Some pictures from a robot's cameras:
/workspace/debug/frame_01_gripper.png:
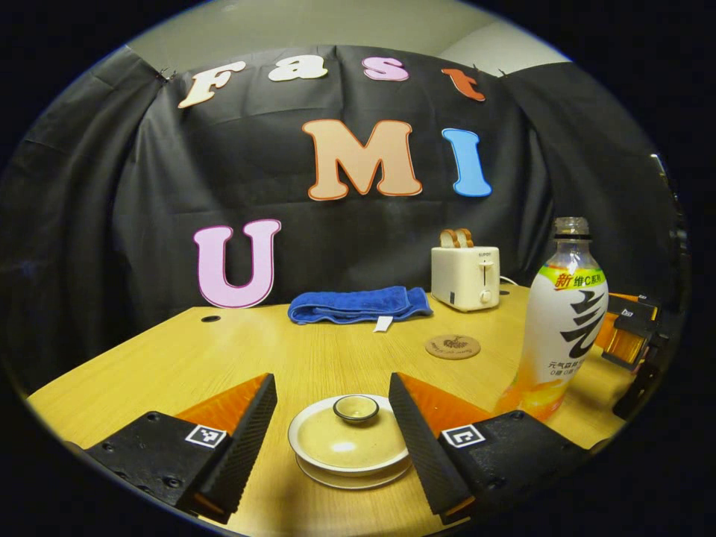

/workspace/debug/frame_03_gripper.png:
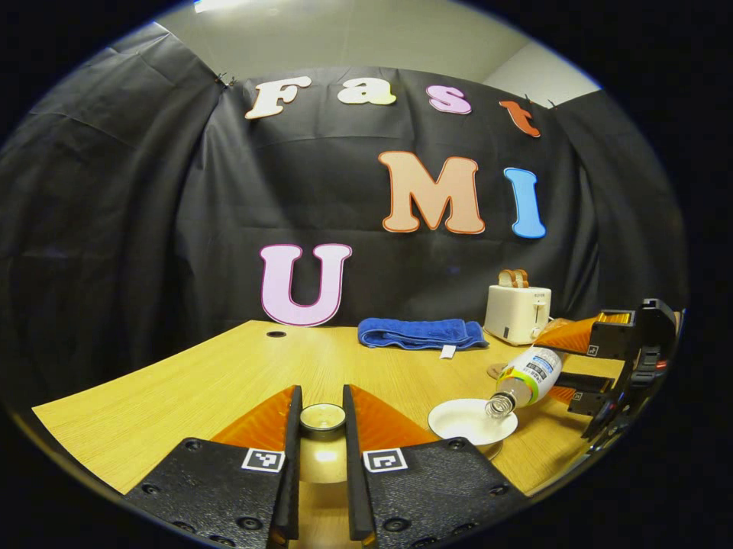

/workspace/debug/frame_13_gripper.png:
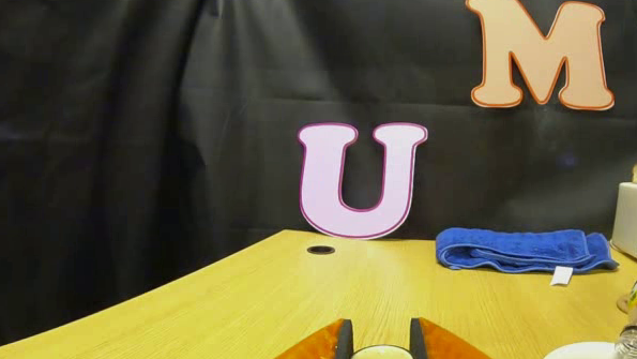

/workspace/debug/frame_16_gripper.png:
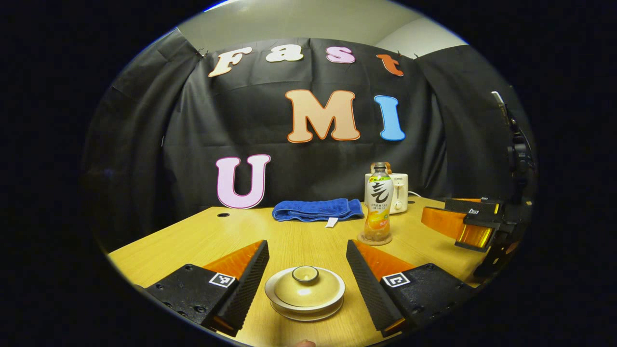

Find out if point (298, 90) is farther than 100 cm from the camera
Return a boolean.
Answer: false
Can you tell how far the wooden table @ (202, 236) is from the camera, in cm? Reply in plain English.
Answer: It's 31.8 cm away.
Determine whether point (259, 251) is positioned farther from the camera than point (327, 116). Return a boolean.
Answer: false
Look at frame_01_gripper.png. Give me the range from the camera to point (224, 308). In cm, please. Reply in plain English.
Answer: Its depth is about 62.1 cm.
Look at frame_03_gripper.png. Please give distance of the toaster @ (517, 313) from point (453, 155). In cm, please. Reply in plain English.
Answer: Somewhere around 59.7 cm.
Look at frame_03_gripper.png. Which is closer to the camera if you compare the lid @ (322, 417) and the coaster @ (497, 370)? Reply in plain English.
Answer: the lid
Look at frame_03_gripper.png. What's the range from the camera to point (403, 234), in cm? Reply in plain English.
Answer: I'd say 73.6 cm.
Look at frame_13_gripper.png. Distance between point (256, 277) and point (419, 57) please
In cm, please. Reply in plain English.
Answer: It comes to 59.9 cm.
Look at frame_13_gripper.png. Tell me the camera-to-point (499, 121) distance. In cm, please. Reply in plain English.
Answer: Close to 63.9 cm.
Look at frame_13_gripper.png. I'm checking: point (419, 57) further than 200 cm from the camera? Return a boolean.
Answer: false
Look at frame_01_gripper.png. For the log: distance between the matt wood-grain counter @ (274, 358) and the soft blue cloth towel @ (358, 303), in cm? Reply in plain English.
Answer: I'd say 26.7 cm.
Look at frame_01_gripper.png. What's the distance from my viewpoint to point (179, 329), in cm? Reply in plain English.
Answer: It's roughly 41.5 cm from the lens.
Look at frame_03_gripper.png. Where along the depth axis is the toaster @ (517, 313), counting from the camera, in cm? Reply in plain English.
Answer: It's about 49.3 cm away.
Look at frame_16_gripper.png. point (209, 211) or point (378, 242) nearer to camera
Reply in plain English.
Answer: Point (378, 242) is closer to the camera.
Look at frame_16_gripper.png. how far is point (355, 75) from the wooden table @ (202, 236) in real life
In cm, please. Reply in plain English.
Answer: My estimate is 103.7 cm.
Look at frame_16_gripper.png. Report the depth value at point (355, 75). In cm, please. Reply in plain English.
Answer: About 65.2 cm from the camera.
